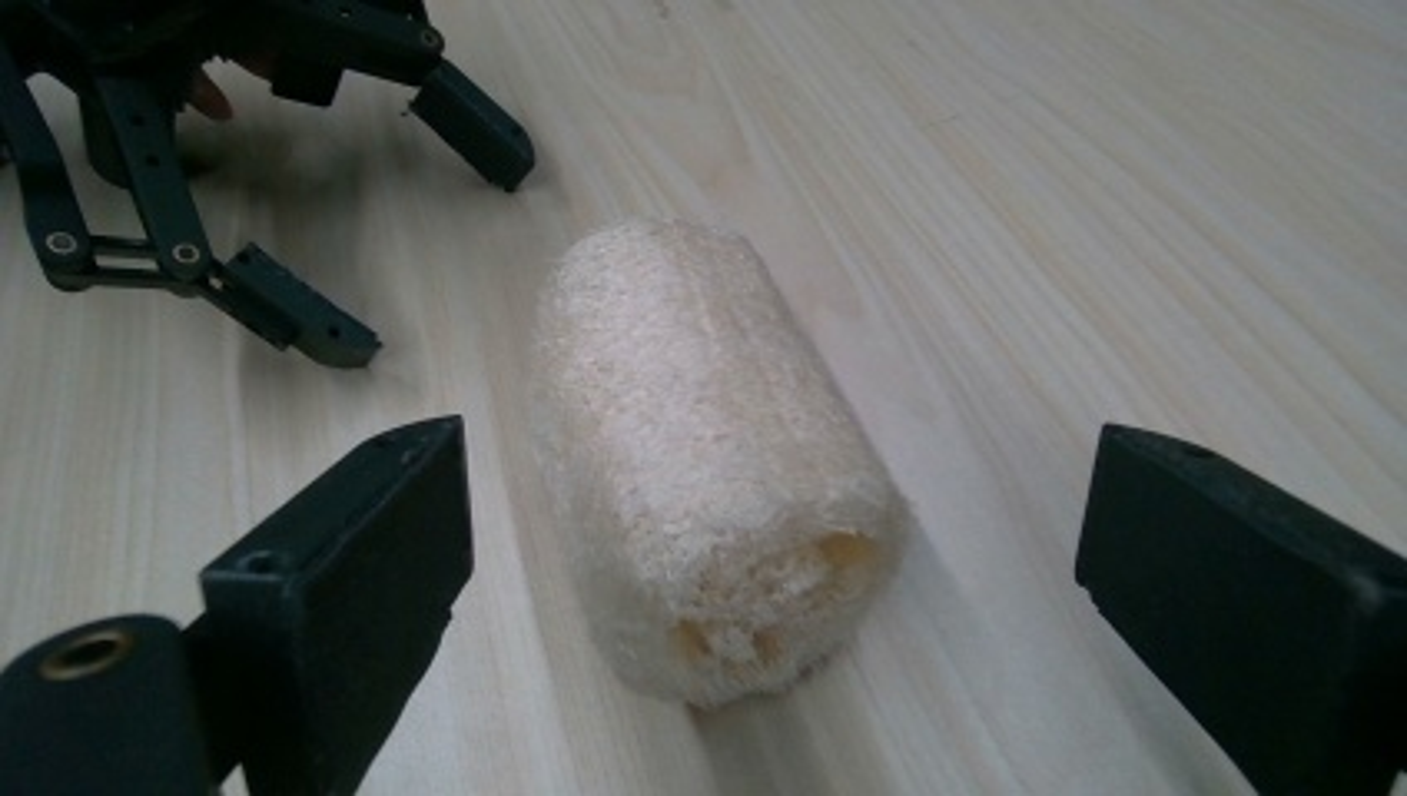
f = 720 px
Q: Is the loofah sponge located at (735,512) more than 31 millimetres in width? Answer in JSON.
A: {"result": true}
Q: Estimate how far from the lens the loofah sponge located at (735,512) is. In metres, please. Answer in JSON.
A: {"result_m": 0.113}
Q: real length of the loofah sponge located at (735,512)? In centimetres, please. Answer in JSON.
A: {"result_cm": 9.8}
